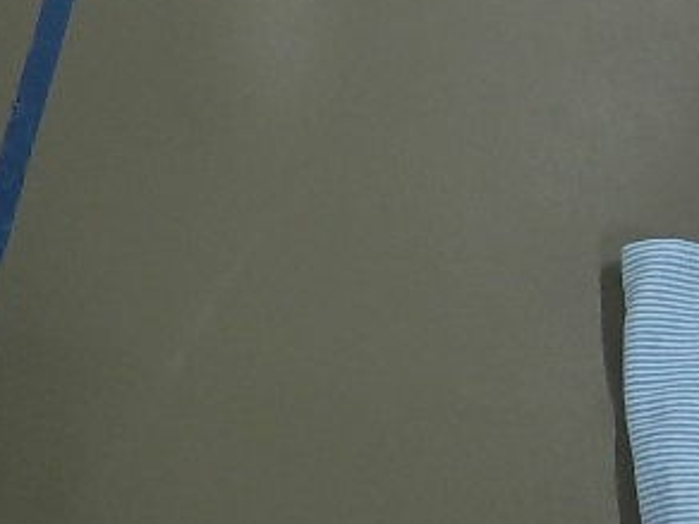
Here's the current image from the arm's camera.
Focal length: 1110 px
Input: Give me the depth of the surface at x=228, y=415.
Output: around 0.351 m
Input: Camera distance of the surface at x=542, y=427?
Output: around 0.374 m
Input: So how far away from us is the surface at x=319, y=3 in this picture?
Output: around 0.431 m
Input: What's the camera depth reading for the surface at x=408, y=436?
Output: around 0.361 m
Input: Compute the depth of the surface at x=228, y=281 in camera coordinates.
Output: around 0.372 m
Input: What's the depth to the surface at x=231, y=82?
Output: around 0.407 m
